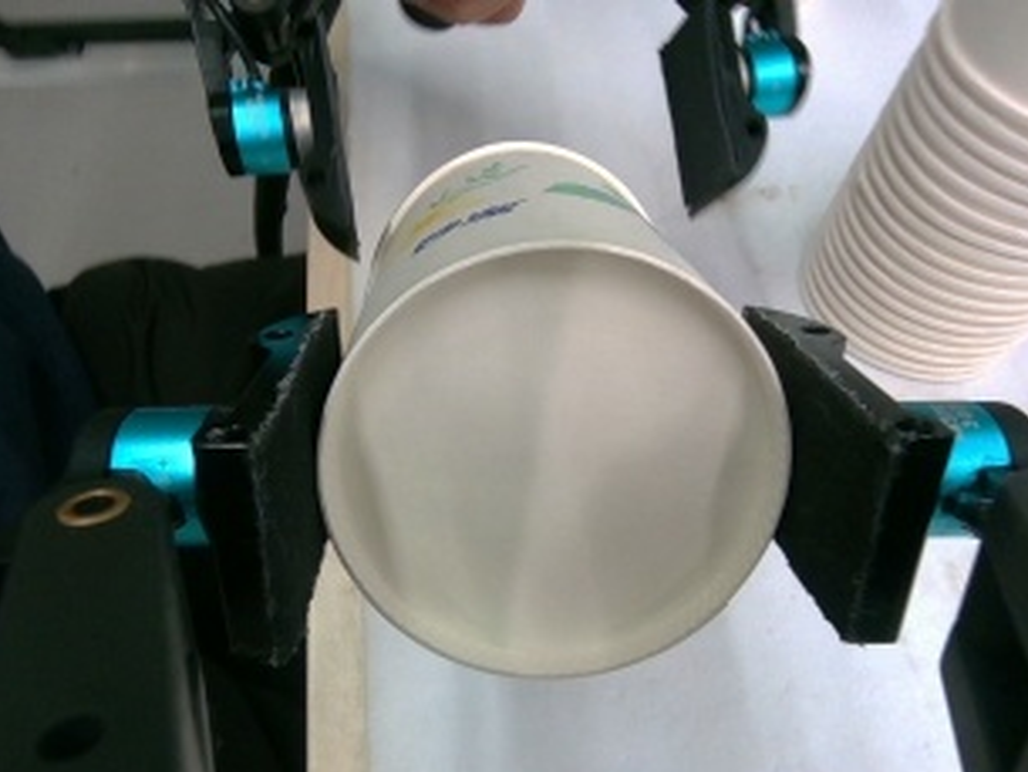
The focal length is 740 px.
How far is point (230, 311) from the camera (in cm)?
38.0
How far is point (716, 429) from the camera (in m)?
0.087
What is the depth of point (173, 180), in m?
1.144
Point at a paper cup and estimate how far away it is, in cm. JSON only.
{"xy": [554, 446], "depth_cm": 8.7}
